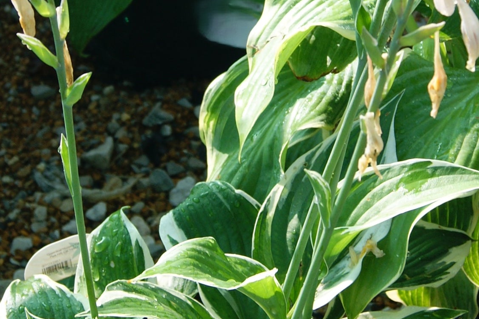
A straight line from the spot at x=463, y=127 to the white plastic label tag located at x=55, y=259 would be 0.4 m long.
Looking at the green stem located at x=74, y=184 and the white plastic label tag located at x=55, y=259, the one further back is the white plastic label tag.
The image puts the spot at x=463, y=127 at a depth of 1.2 m.
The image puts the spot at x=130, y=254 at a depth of 1.3 m.
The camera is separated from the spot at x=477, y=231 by 1.3 m.
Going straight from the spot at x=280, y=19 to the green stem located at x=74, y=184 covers 0.3 m.
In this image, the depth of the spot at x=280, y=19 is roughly 1.2 m.
